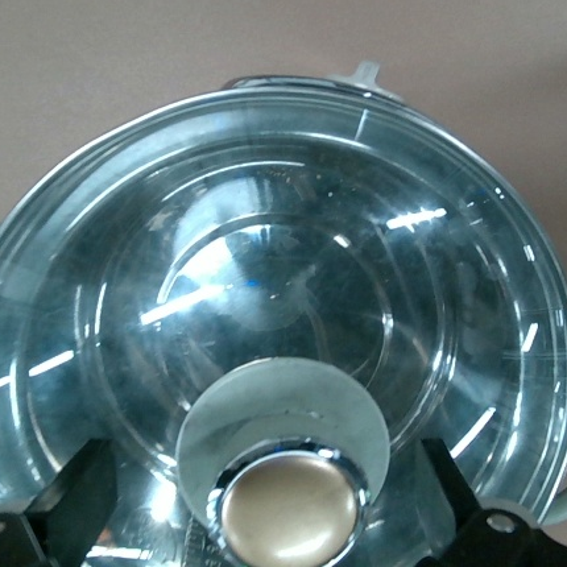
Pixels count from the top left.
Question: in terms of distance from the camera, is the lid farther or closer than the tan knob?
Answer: Farther

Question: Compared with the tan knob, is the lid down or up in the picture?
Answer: Up

